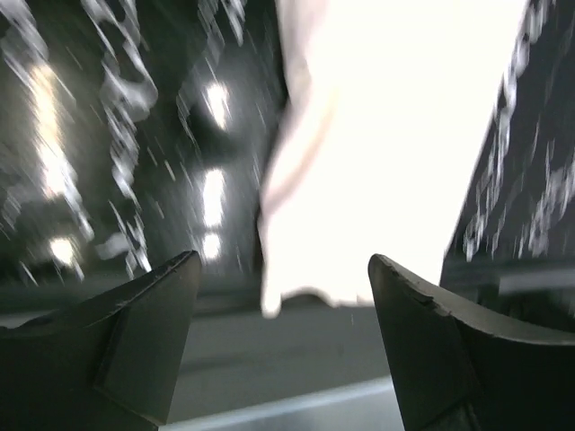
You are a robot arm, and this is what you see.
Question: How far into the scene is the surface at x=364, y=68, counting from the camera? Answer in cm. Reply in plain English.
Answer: Somewhere near 26.4 cm.

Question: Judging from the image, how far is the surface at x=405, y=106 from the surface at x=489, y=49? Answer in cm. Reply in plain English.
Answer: Around 9.2 cm.

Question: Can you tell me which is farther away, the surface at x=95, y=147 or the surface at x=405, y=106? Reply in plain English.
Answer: The surface at x=405, y=106 is more distant.

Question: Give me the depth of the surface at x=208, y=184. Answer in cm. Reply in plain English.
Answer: I'd estimate 25.8 cm.

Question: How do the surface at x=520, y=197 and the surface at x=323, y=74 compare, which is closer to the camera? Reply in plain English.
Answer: The surface at x=323, y=74, I think.

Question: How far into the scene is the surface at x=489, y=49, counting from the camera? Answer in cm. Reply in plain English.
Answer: Maybe 29.6 cm.

